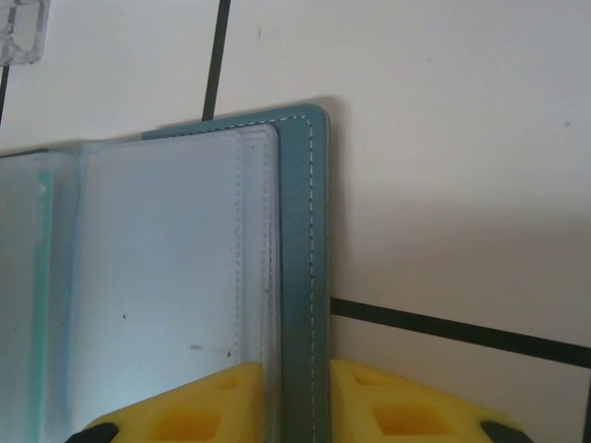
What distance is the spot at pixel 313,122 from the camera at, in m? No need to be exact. Approximately 0.09 m.
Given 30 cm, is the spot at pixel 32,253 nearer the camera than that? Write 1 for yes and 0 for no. 1
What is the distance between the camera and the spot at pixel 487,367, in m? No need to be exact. Approximately 0.08 m.
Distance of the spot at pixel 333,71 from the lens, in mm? Approximately 103 mm.
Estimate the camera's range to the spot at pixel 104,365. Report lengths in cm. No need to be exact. Approximately 11 cm.
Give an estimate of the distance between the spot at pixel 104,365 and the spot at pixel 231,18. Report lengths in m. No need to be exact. Approximately 0.10 m.
